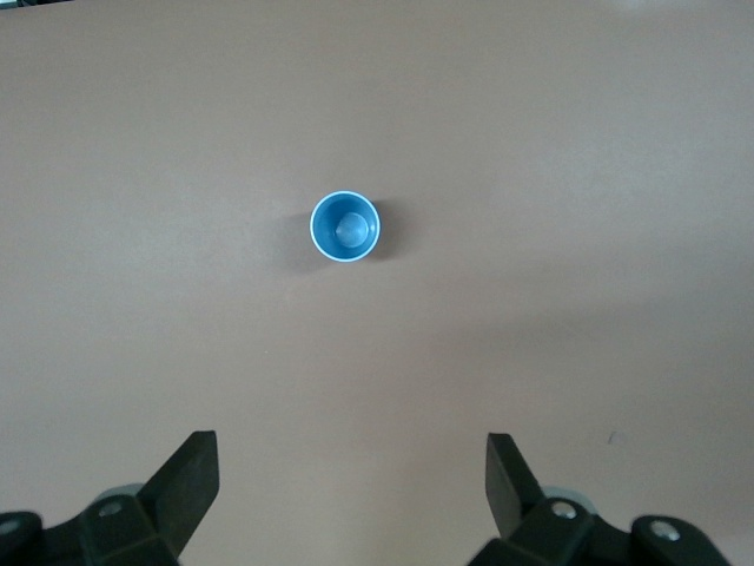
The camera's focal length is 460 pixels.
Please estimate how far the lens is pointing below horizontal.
86°
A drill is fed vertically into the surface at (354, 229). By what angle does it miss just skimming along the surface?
77°
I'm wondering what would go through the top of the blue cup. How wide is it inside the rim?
2.8 in
